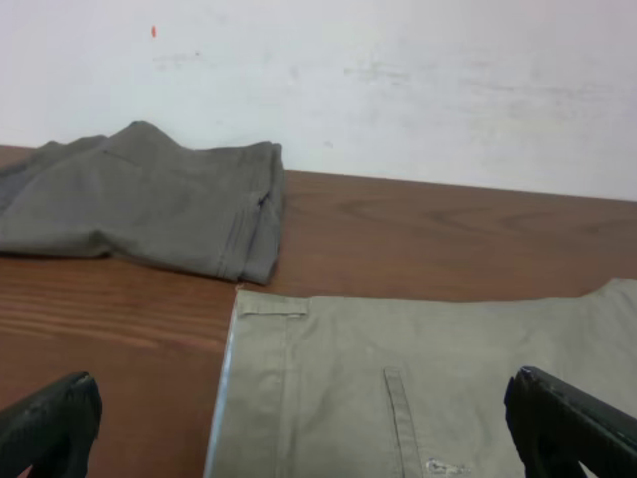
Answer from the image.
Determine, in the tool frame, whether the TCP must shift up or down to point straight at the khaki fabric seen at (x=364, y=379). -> Down.
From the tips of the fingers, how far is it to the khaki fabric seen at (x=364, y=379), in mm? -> Approx. 225 millimeters.
